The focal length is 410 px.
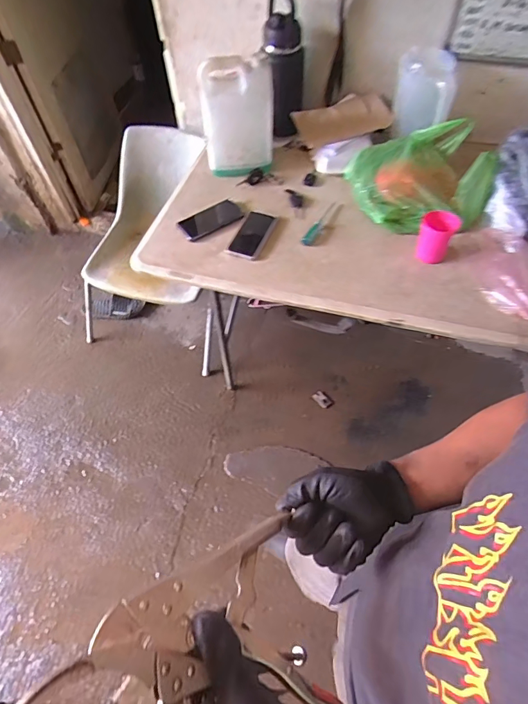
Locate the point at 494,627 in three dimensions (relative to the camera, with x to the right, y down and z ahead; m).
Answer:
(0.128, 0.153, 0.230)

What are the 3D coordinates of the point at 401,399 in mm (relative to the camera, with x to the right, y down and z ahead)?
(546, 190, 1641)

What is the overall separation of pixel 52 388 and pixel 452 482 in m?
1.64

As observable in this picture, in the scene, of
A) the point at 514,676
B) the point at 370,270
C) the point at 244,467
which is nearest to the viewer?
the point at 514,676

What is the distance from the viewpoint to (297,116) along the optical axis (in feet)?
4.11

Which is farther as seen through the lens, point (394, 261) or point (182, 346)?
point (182, 346)

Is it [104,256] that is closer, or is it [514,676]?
[514,676]

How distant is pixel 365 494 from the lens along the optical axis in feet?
1.40

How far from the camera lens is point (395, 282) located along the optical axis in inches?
38.64

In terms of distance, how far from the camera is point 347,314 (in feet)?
3.06

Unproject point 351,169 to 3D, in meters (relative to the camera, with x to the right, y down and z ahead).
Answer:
(0.245, -0.514, 1.165)

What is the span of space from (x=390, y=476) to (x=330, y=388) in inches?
47.83

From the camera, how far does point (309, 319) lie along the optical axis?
3.362 feet

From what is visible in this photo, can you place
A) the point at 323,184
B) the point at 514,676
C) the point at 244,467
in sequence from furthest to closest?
the point at 244,467, the point at 323,184, the point at 514,676

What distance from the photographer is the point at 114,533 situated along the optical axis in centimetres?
138.9

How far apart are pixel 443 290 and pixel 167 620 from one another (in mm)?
893

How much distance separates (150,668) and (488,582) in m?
0.23

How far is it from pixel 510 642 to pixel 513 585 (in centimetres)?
2.8

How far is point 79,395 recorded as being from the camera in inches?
66.03

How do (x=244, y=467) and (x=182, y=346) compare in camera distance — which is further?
(x=182, y=346)

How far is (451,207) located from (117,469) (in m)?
1.37

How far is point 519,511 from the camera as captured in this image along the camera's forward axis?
25.5 cm

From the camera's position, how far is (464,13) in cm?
106.3
